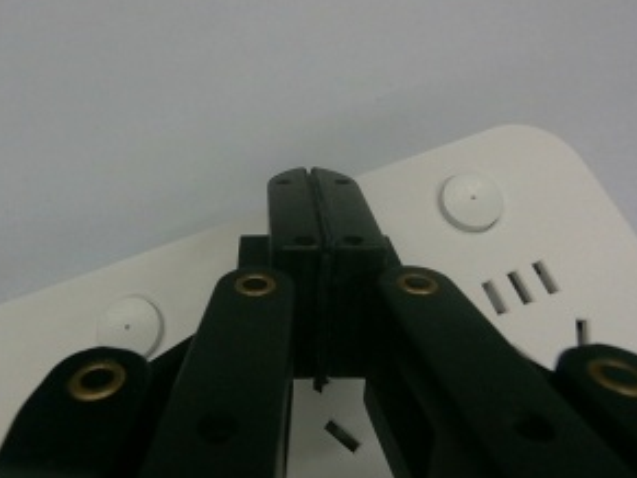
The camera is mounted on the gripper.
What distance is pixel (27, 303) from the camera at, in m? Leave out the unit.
0.103
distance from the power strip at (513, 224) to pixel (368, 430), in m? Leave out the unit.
0.058
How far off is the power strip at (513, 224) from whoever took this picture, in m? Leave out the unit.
0.115
